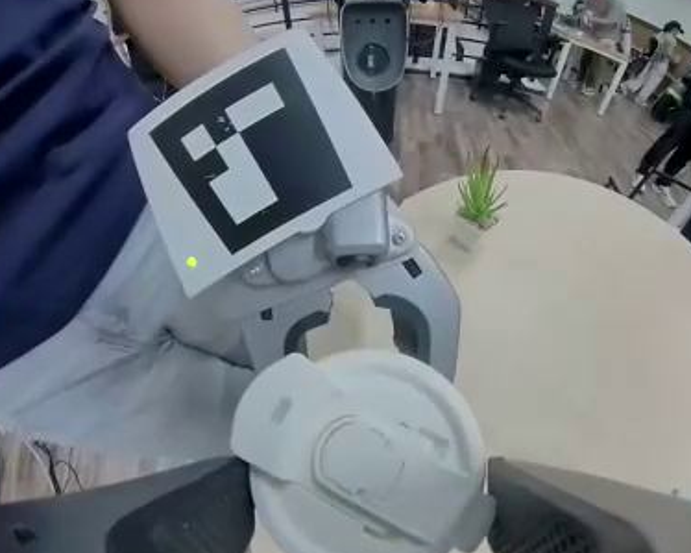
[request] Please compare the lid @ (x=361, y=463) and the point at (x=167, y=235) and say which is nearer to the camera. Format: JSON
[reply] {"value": "lid @ (x=361, y=463)"}
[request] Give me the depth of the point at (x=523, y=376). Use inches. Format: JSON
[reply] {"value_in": 10.1}
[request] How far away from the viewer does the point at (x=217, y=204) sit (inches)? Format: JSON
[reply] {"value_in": 3.6}
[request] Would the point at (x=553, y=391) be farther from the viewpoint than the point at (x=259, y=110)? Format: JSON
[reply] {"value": true}
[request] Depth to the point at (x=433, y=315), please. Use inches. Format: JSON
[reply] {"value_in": 5.4}
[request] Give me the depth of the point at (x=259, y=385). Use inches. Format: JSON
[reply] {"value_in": 3.2}
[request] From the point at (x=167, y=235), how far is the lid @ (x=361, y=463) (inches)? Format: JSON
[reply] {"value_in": 3.9}
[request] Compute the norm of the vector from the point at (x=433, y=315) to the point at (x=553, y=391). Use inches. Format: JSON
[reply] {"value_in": 9.4}
